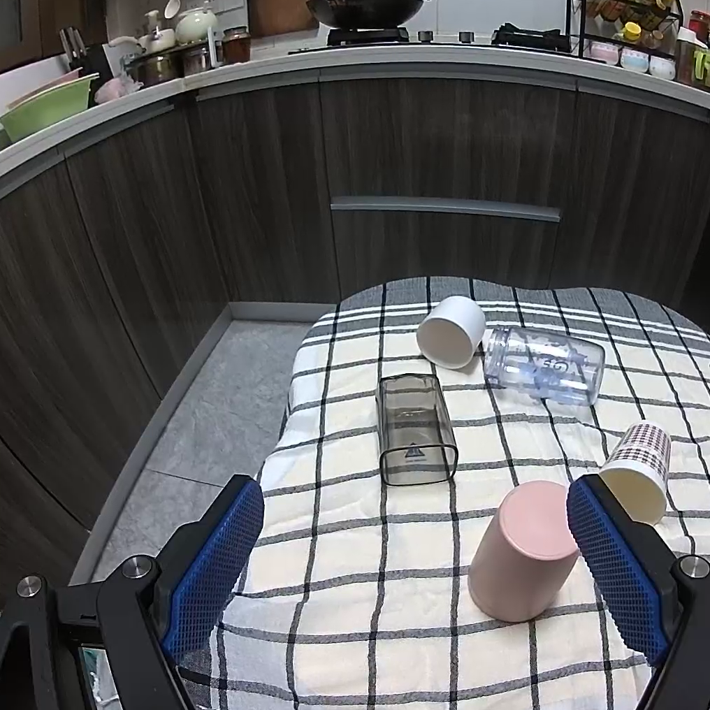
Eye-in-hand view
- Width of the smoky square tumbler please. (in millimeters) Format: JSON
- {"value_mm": 74}
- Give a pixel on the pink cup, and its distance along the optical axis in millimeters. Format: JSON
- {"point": [525, 551], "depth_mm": 224}
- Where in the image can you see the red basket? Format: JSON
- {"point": null}
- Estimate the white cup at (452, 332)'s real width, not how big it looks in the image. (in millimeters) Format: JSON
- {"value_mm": 67}
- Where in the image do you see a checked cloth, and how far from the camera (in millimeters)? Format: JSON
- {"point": [393, 645], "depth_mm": 270}
